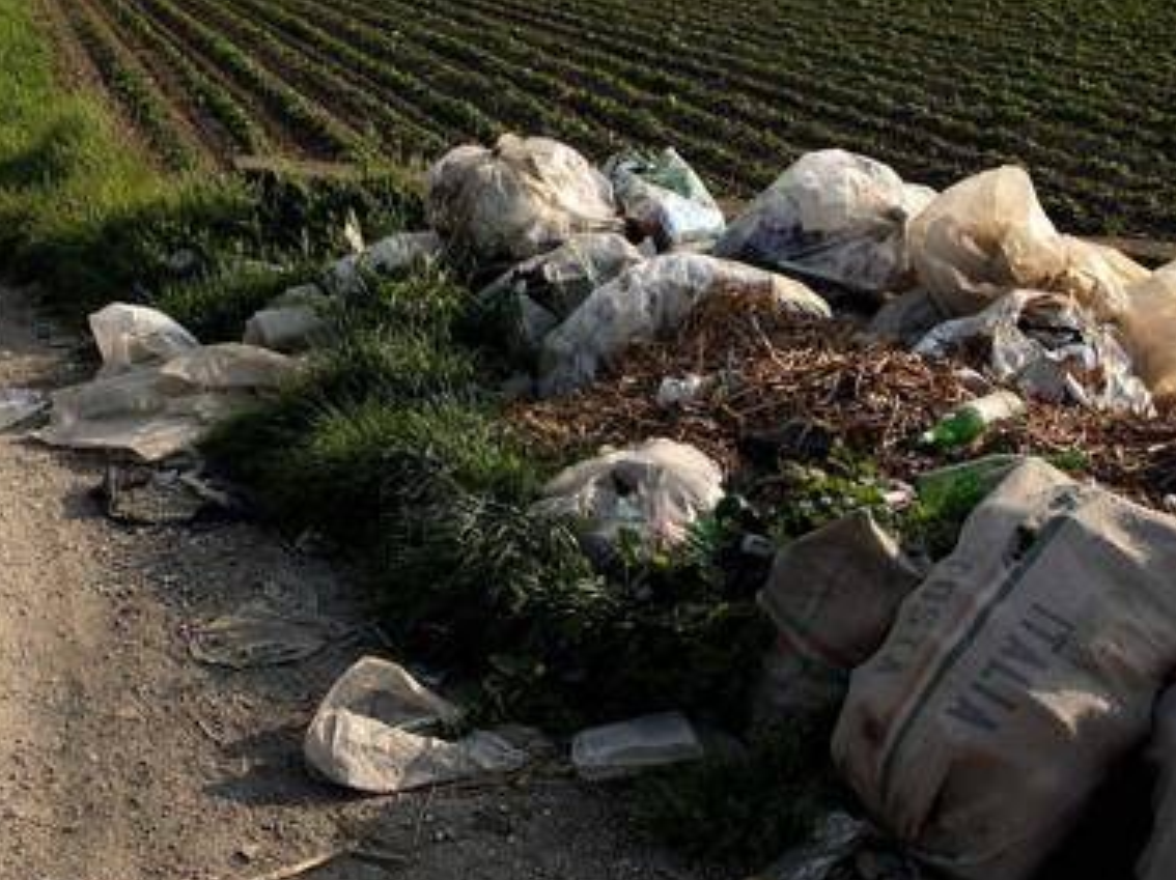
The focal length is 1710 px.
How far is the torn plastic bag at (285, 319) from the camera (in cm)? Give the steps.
Endpoints: (243, 343), (317, 288)
Actual size ≈ 36.6 cm
Size in pixels = √((317 - 243)² + (343 - 288)²) = 92 px
Depth = focal length × actual size / size in pixels = 1710 × 36.6 / 92 = 680.3 cm
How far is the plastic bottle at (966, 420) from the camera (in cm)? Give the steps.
Endpoints: (928, 446), (1014, 392)
Actual size ≈ 27.3 cm
Size in pixels = √((1014 - 928)² + (446 - 392)²) = 102 px
Depth = focal length × actual size / size in pixels = 1710 × 27.3 / 102 = 457.7 cm
